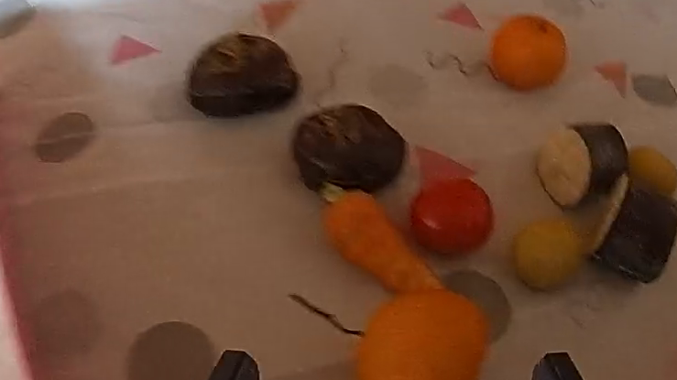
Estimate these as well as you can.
The tomato measures 2.9 centimeters across.
From the lens, the tomato is about 19.4 centimeters away.
The Euclidean distance from the carrot near x=377, y=242 to the tomato near x=451, y=214 measures 2.7 centimeters.
